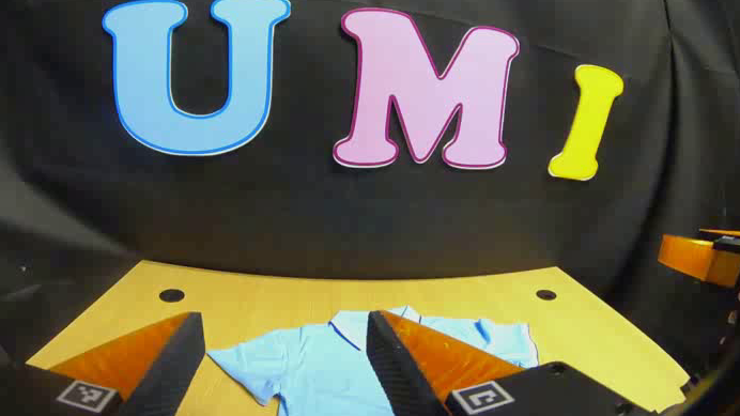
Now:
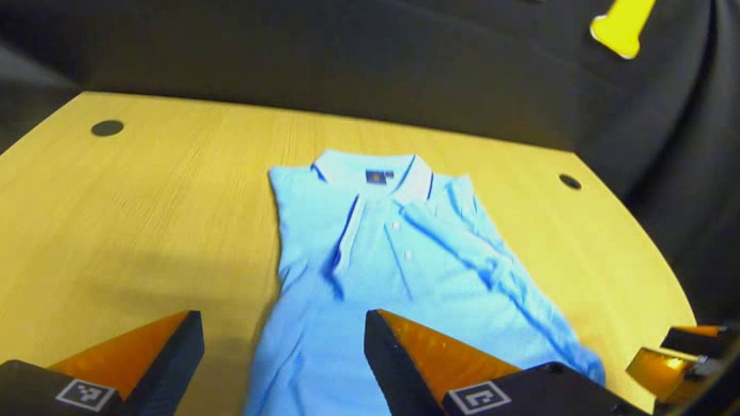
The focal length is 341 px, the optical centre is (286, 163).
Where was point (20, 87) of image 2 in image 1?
[88, 251]
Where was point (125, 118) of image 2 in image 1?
[184, 287]
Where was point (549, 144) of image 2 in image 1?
[527, 267]
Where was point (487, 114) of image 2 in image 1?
[466, 259]
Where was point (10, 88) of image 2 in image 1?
[80, 251]
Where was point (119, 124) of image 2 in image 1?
[180, 292]
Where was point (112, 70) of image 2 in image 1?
[169, 247]
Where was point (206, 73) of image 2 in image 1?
[245, 253]
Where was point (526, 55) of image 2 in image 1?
[491, 209]
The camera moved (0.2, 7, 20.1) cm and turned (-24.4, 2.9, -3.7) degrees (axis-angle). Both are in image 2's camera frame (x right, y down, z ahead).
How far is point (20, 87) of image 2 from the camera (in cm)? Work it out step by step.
In image 1: (88, 251)
Lens distortion: too large to triangulate
Depth ≈ 49.4 cm
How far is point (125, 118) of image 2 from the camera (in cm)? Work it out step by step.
In image 1: (184, 287)
Lens distortion: too large to triangulate
Depth ≈ 51.8 cm
